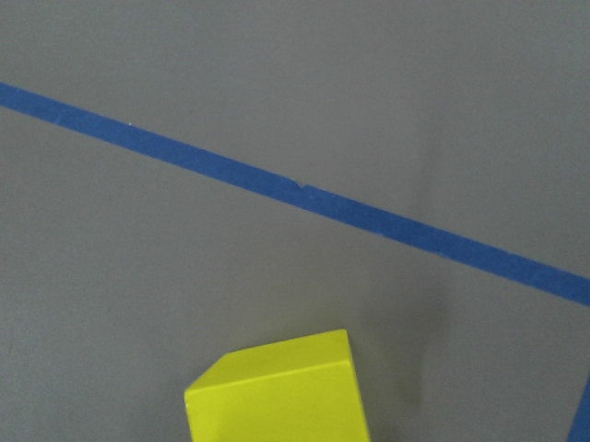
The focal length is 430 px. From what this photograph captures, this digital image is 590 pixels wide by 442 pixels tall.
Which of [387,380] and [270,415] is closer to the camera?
[270,415]

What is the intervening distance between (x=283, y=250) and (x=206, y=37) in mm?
92

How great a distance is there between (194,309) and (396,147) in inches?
4.03

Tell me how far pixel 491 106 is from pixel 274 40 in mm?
89

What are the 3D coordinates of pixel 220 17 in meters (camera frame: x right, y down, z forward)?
(-0.030, -0.084, 0.174)

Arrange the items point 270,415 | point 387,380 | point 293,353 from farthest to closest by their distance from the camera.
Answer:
point 387,380, point 293,353, point 270,415

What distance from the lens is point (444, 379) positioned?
16.0cm

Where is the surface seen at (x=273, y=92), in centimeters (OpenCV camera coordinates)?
(-0.9, -5.2, 17.1)

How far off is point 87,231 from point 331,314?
10.6 centimetres

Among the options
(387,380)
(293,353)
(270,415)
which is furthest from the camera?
(387,380)

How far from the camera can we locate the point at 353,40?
0.554 feet

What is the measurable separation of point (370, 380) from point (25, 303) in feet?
0.47

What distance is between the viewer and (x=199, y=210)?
0.17 m

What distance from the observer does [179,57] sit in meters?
0.17

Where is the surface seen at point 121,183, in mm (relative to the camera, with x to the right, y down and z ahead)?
(-72, -16, 176)

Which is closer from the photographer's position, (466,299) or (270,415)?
(270,415)

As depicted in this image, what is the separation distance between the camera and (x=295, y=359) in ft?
0.43

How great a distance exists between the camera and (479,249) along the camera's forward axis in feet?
0.53

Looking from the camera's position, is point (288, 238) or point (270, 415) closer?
point (270, 415)

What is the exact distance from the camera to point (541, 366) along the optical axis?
157 mm

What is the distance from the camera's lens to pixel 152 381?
17.2 centimetres

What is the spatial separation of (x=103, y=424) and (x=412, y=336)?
12.9 centimetres

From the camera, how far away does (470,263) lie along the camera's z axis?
0.16 m
